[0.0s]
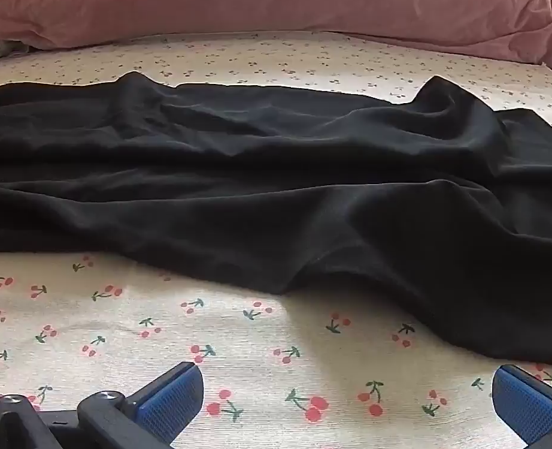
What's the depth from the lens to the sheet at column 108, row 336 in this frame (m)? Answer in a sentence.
The camera is separated from the sheet at column 108, row 336 by 0.206 m.
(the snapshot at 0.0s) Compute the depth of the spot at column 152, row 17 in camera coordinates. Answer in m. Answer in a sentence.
From the look of it, the spot at column 152, row 17 is 0.649 m from the camera.
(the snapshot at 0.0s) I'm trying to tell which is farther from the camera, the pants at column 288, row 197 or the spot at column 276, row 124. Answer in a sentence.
Depth comparison of the pants at column 288, row 197 and the spot at column 276, row 124: the farther is the spot at column 276, row 124.
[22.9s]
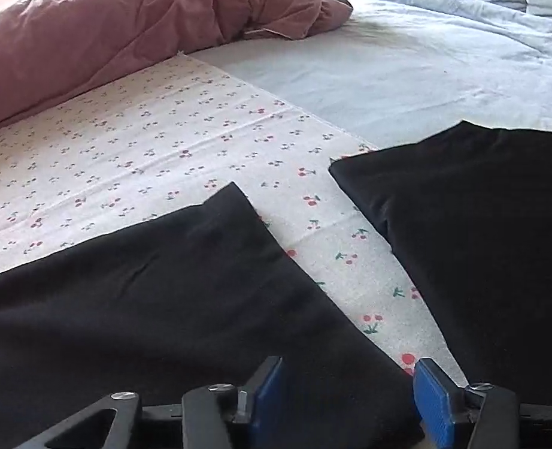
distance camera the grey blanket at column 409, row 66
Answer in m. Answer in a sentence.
The camera is separated from the grey blanket at column 409, row 66 by 0.568 m.
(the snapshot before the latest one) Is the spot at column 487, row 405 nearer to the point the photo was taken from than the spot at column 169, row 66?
Yes
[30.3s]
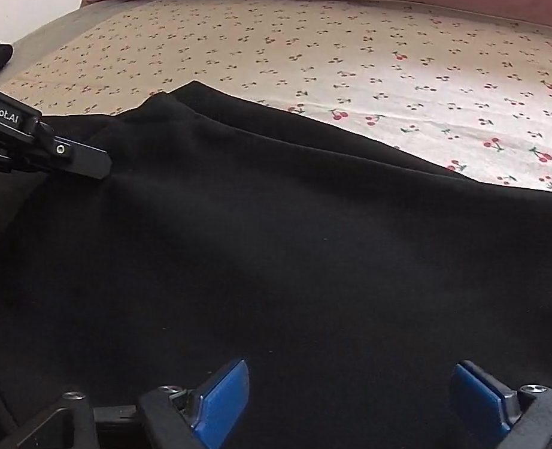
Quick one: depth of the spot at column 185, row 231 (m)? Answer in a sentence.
From where the picture was taken, the spot at column 185, row 231 is about 0.200 m away.
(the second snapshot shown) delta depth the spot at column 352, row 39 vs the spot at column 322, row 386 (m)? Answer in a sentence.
The depth of the spot at column 352, row 39 minus the depth of the spot at column 322, row 386 comes out to 0.523 m.
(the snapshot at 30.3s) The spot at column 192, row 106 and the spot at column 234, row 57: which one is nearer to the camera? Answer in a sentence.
The spot at column 192, row 106 and the spot at column 234, row 57 differ in depth, and the closer of them is the spot at column 192, row 106.
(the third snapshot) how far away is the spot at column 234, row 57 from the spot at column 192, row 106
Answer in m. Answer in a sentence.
The direct distance between the spot at column 192, row 106 and the spot at column 234, row 57 works out to 0.165 m.
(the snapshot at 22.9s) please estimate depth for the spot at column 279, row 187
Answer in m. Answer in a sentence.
Seen from the camera, the spot at column 279, row 187 lies at a depth of 0.342 m.
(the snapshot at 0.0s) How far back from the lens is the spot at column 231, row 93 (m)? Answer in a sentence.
The estimated depth of the spot at column 231, row 93 from the camera is 0.449 m.
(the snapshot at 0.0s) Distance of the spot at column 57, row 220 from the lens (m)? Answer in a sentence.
The z-distance from the camera to the spot at column 57, row 220 is 0.251 m.
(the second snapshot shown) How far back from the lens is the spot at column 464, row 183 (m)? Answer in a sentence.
The camera is separated from the spot at column 464, row 183 by 0.277 m.
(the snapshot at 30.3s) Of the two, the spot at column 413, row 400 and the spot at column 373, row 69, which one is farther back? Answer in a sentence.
Given the spot at column 413, row 400 and the spot at column 373, row 69, the farther one from the lens is the spot at column 373, row 69.
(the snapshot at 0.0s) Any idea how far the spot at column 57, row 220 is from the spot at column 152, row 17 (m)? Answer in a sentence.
The distance separating the spot at column 57, row 220 and the spot at column 152, row 17 is roughly 0.519 m.
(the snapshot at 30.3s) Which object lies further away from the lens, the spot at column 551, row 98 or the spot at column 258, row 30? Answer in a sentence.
Seen from the camera, of the spot at column 551, row 98 and the spot at column 258, row 30 the further one is the spot at column 258, row 30.
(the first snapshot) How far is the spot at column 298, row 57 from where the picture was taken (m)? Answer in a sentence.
The camera sees the spot at column 298, row 57 at a depth of 0.593 m.
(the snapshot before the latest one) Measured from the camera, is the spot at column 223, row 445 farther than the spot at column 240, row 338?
No
